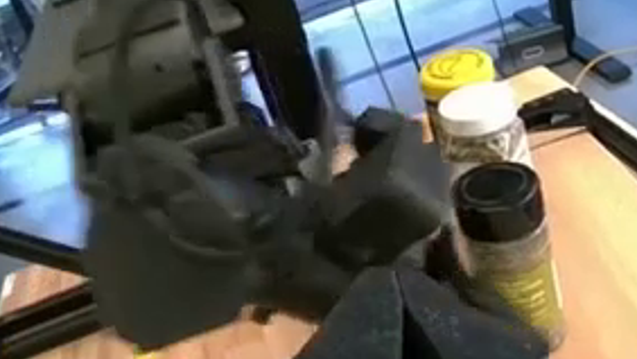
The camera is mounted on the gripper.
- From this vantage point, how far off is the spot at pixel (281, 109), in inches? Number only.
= 43.4
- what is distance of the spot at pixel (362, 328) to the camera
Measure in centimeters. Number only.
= 8.3
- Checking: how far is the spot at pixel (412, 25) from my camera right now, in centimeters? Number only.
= 316.9
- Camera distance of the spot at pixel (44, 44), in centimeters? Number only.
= 125.1
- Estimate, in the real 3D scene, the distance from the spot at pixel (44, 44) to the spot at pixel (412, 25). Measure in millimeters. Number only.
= 2153
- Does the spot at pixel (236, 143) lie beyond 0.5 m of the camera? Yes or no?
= no
